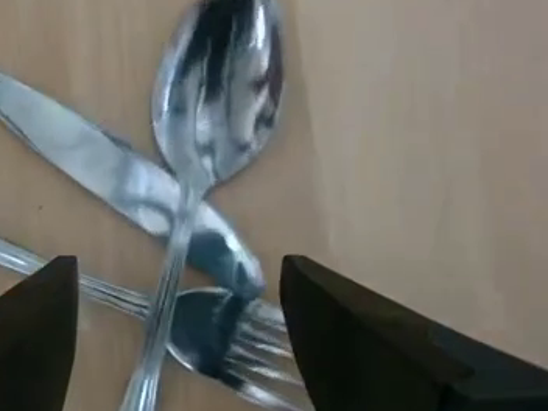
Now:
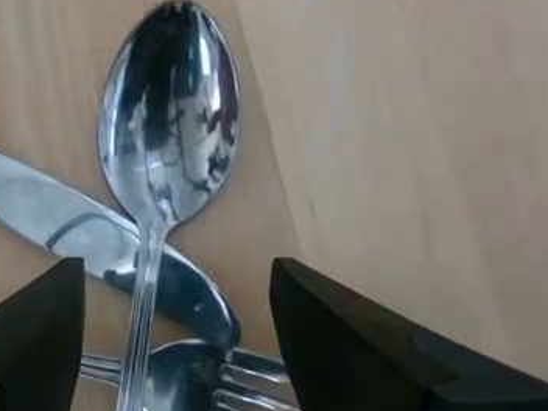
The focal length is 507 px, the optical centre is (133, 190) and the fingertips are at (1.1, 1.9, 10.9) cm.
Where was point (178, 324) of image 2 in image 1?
[206, 272]
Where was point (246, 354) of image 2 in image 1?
[265, 306]
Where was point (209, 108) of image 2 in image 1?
[258, 76]
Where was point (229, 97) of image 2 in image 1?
[278, 68]
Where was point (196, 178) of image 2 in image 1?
[241, 139]
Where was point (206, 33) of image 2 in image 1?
[262, 8]
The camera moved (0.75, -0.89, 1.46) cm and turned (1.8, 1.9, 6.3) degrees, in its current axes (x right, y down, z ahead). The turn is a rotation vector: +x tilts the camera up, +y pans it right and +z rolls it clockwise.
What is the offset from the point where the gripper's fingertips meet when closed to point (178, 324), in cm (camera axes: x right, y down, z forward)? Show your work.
In image 1: (206, 272)
Lens distortion: small
Corrected for the turn = (206, 272) rotated by (-1.8, -1.9, -6.3) degrees = (199, 280)
Parallax in y = 280 - 324 = -44 px
Pixels from centre = 280 - 190 = 90 px
Depth = (focal length * move down - pixels from centre * move ahead) / parallax = (507 * (-0.89) - 90 * 1.46) / (-44) = (-451.23 - 131.4) / (-44) = -582.63 / (-44) = 13.2 cm
Right of the camera = (x - centre x) * depth / focal length = (178 - 133) * 13.2 / 507 = 1.2 cm
Down from the camera = (y - centre y) * depth / focal length = (324 - 190) * 13.2 / 507 = 3.5 cm
From the fingertips = (right, down, depth) - fingertips = (1.2, 3.5, 13.2) - (1.1, 1.9, 10.9) = (0.1, 1.6, 2.3) cm
If I closed now, would that point be between the fingertips? no
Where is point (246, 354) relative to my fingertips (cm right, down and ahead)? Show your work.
In image 1: (265, 306)
Lens distortion: small
Corrected for the turn = (265, 306) rotated by (-1.8, -1.9, -6.3) degrees = (261, 307)
Parallax in y = 307 - 354 = -47 px
Pixels from centre = 307 - 190 = 117 px
Depth = (focal length * move down - pixels from centre * move ahead) / parallax = (507 * (-0.89) - 117 * 1.46) / (-47) = (-451.23 - 170.82) / (-47) = -622.05 / (-47) = 13.2 cm
Right of the camera = (x - centre x) * depth / focal length = (246 - 133) * 13.2 / 507 = 2.9 cm
Down from the camera = (y - centre y) * depth / focal length = (354 - 190) * 13.2 / 507 = 4.3 cm
From the fingertips = (right, down, depth) - fingertips = (2.9, 4.3, 13.2) - (1.1, 1.9, 10.9) = (1.8, 2.4, 2.3) cm
If I closed now, would that point be between the fingertips? no
